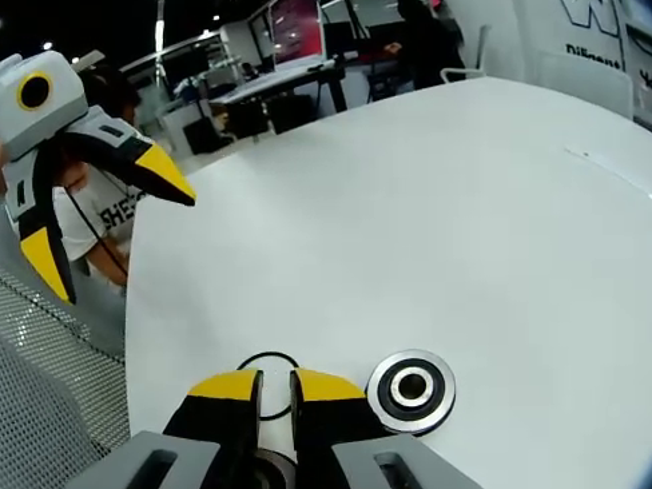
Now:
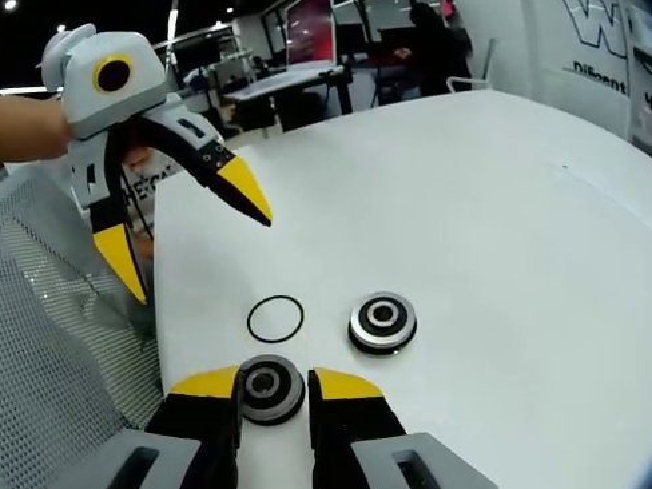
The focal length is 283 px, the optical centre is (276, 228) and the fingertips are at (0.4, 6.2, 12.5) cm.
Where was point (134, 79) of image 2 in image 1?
[54, 93]
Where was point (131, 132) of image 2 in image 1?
[60, 147]
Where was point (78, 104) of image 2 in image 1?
[6, 125]
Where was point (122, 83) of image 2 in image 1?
[43, 98]
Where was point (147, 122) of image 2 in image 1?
[73, 134]
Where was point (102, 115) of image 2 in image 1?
[29, 133]
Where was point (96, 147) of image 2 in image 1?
[26, 165]
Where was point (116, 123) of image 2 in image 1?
[45, 140]
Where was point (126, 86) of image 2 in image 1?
[47, 100]
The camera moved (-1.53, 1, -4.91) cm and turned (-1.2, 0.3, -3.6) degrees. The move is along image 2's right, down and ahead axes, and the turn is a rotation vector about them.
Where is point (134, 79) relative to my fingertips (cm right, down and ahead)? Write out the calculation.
Same point in image 1: (54, 93)
Lens distortion: too large to triangulate
Estimated depth ~ 14.9 cm
Right of the camera ~ -9.3 cm
Down from the camera ~ -9.7 cm
From the fingertips = (right, down, depth) - fingertips = (-9.3, -9.7, 14.9) - (0.4, 6.2, 12.5) = (-9.7, -15.9, 2.4) cm
Between the fingers? no
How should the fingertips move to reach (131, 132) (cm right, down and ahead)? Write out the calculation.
Same point in image 1: (60, 147)
Lens distortion: too large to triangulate
Estimated depth ~ 19.0 cm
Right of the camera ~ -11.3 cm
Down from the camera ~ -7.4 cm
From the fingertips = (right, down, depth) - fingertips = (-11.3, -7.4, 19.0) - (0.4, 6.2, 12.5) = (-11.7, -13.6, 6.5) cm
Between the fingers? no
